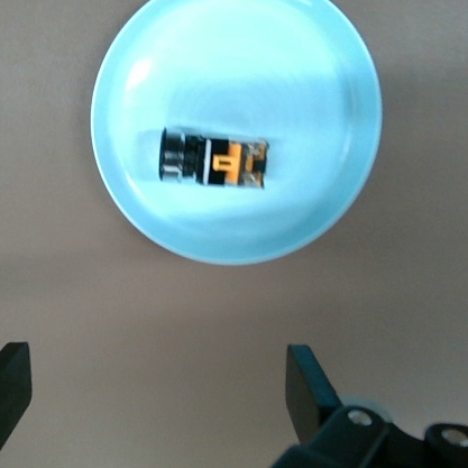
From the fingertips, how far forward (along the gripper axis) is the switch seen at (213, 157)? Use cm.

roughly 10.6 centimeters

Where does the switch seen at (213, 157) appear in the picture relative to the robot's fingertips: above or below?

above

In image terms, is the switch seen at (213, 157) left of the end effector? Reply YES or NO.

NO

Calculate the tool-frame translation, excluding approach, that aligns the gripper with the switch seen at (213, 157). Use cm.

right by 2.7 centimeters, up by 8.1 centimeters

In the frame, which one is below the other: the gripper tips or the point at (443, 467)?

the point at (443, 467)

